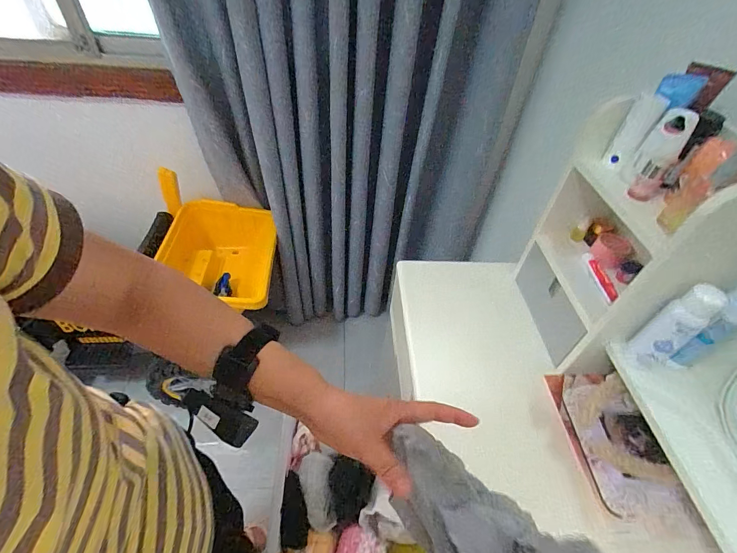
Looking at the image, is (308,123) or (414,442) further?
(308,123)

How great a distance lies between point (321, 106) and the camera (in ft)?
2.997

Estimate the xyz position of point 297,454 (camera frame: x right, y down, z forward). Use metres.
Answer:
(-0.112, 0.279, 0.554)

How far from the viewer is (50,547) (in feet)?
0.560

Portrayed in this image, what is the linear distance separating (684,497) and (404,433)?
456 millimetres

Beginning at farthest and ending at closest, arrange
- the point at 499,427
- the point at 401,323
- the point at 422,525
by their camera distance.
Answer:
the point at 401,323, the point at 499,427, the point at 422,525

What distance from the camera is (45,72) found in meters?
0.914

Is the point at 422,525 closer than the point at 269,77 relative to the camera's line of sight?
Yes

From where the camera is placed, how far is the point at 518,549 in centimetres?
26.4

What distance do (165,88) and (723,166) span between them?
3.721 ft

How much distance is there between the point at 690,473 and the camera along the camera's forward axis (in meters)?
0.460

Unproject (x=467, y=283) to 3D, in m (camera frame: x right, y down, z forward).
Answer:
(0.220, 0.016, 0.787)

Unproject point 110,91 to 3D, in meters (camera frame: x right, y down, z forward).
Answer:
(-0.691, -0.496, 0.946)

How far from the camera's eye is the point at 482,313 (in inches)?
30.46

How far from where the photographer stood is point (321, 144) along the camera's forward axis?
39.84 inches

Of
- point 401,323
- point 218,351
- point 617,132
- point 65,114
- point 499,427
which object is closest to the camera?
point 218,351

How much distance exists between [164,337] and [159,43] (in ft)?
2.946

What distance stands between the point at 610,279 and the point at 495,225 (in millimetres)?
738

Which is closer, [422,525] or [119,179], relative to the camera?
[422,525]

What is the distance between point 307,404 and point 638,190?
518 mm

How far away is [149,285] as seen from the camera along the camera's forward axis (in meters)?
0.325

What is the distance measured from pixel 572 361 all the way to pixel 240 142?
988 mm

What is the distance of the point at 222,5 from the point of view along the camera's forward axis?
752 mm
